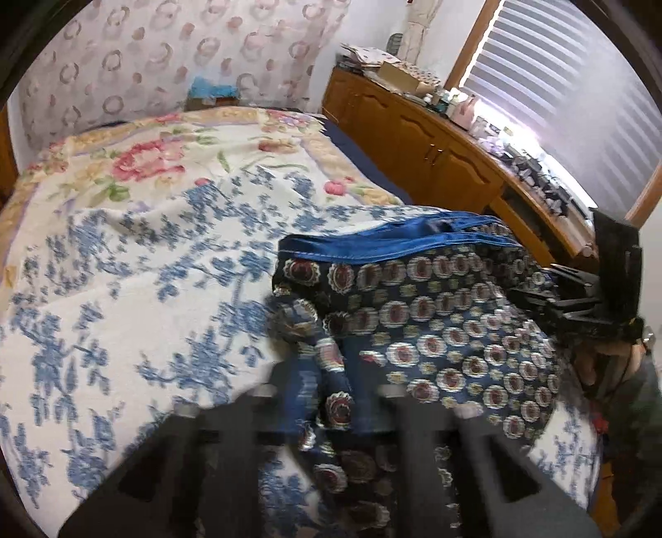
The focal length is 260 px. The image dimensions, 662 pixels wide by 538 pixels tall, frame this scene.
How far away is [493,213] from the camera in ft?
3.308

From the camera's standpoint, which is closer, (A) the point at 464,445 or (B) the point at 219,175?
(A) the point at 464,445

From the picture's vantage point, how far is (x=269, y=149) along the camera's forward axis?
78.6cm

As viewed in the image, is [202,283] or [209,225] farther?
[209,225]

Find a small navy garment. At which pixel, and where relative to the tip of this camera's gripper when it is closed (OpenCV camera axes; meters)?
(434, 323), offset (0.068, -0.004, 0.021)

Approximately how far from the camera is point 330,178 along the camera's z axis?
776 millimetres

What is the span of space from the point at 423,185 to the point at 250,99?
1.299 metres

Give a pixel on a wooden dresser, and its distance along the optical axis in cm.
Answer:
[434,140], 112.6 cm

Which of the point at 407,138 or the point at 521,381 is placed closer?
the point at 521,381

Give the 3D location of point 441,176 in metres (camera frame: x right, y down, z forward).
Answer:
(0.587, -0.516, 1.162)

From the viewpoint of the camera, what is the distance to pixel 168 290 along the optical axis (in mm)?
126

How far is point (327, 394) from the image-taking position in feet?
0.293

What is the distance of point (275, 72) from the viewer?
1321 mm

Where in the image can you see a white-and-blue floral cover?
[123,298]

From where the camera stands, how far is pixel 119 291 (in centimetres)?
11.4

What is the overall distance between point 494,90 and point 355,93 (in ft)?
3.199

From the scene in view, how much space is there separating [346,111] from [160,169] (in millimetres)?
1475

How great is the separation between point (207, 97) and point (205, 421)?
67.63 inches

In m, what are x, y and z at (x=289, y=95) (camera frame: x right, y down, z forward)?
(-0.287, -1.327, 1.528)

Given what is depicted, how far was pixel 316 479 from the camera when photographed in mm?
77
